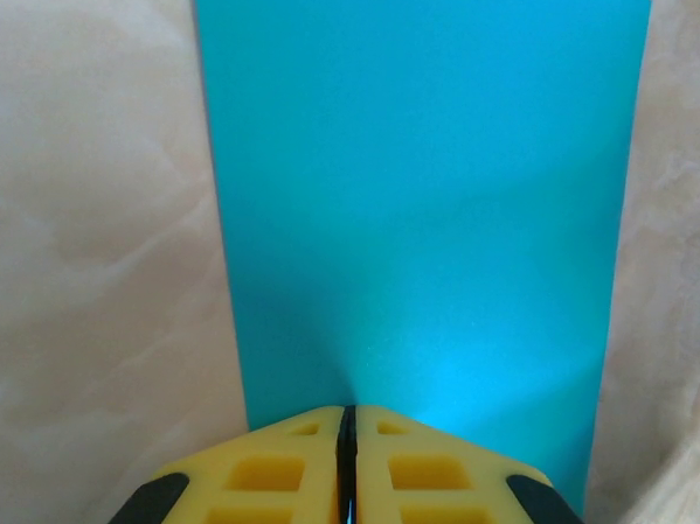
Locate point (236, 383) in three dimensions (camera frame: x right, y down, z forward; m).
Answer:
(-0.020, 0.021, 0.080)

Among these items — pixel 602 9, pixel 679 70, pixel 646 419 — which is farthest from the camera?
pixel 646 419

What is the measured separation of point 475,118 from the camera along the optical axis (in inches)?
3.78

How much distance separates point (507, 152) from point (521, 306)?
0.038m

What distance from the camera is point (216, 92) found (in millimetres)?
69

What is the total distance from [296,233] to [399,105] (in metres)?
0.031

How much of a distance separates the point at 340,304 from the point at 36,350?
49 mm

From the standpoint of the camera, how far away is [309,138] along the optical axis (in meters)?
0.078

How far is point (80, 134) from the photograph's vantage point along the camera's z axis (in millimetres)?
62

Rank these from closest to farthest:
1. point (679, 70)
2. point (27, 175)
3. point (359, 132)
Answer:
point (27, 175)
point (359, 132)
point (679, 70)

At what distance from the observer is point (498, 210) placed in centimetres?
10.4

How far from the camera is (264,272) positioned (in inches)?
3.10

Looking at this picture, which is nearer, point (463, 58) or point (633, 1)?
point (463, 58)

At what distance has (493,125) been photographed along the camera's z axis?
0.099 m

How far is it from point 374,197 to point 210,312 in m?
0.036

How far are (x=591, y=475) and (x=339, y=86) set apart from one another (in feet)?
0.477

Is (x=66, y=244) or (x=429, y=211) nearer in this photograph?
(x=66, y=244)

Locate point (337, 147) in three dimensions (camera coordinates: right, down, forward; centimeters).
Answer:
(-0.2, -2.0, 8.1)

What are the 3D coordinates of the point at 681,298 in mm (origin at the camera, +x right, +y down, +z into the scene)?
(113, 12, 157)

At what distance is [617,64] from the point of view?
11.6 centimetres

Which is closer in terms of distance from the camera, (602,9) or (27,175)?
(27,175)

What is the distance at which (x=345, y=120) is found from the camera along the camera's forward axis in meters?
0.081
